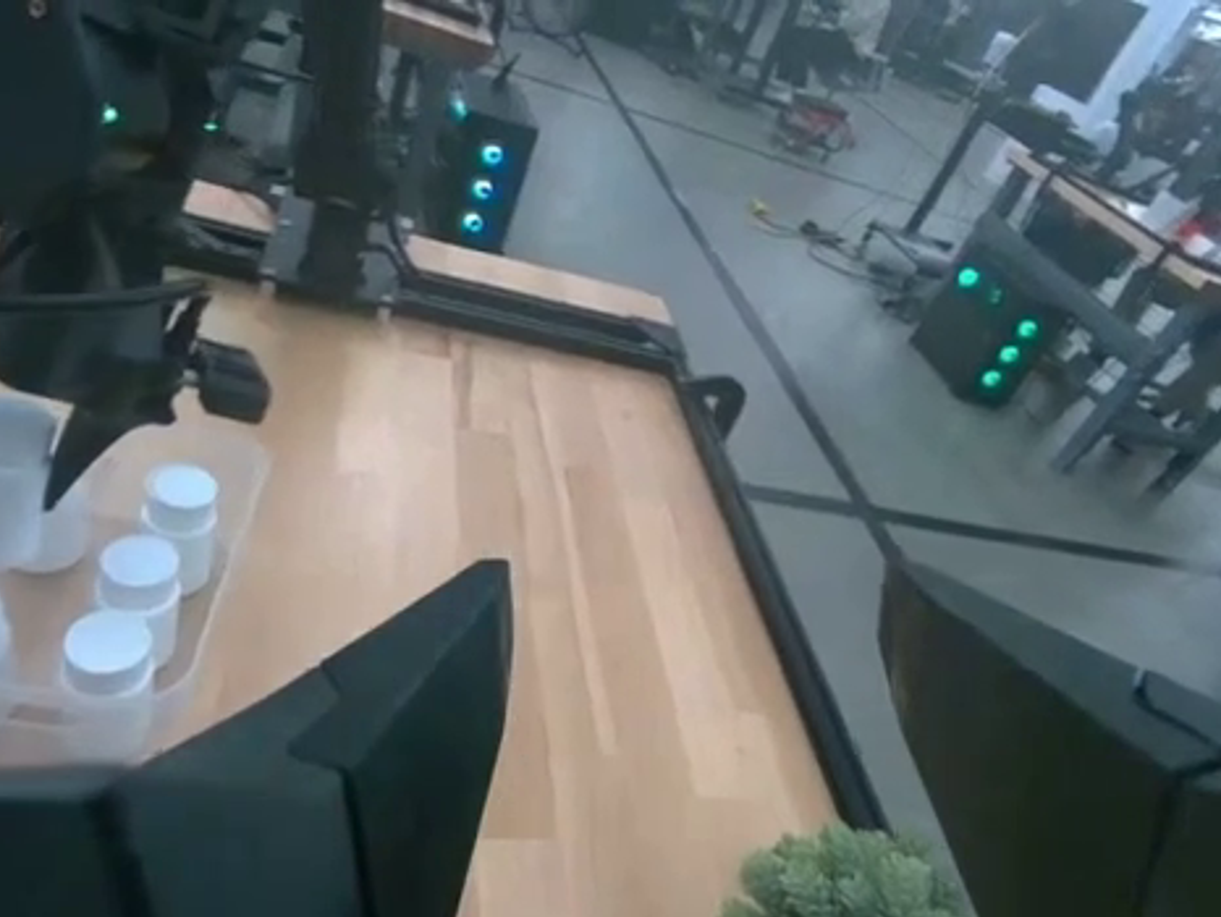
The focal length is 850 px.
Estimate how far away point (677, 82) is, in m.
5.746
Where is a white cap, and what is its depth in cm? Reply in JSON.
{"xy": [111, 640], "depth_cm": 38.8}
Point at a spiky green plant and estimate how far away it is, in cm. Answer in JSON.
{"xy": [845, 886], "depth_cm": 36.7}
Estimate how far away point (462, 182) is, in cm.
286.5
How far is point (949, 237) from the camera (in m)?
4.728
